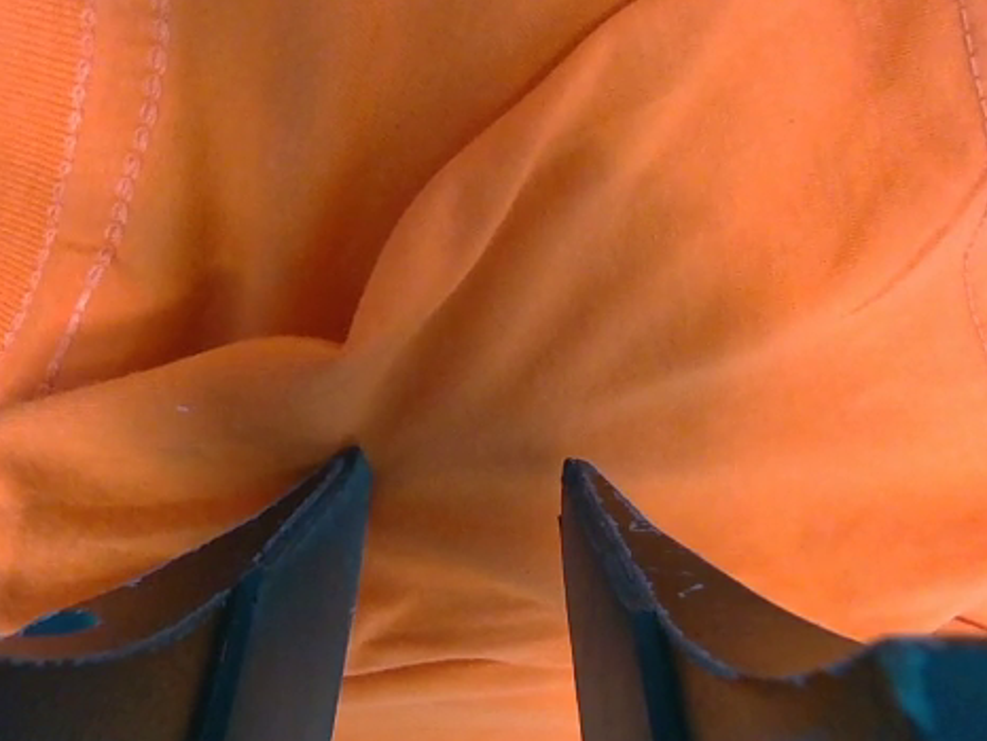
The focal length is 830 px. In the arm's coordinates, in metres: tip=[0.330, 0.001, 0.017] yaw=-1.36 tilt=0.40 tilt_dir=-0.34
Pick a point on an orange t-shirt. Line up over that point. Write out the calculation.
Orange t-shirt: pixel (733, 185)
Where the gripper would land: (459, 474)
Error right in the picture ≈ 0.046 m
Error up in the picture ≈ 0.051 m
Picture right, in the arm's axes = (cos(yaw), sin(yaw)) = (cos(-1.36), sin(-1.36)) = (0.209, -0.978)
Picture up, in the arm's axes = (-sin(yaw), cos(yaw)) = (0.978, 0.209)
Move = error right × picture right + error up × picture up = 0.046 × (0.209, -0.978) + 0.051 × (0.978, 0.209) = (0.059, -0.034) m
New position = tip + move = (0.330, 0.001) + (0.059, -0.034) = (0.389, -0.033) m
Length of the move = √(0.059² + (-0.034)²) = 0.068 m
Already lined up (within 0.02 m)? 0.068 ≥ 0.02, so no
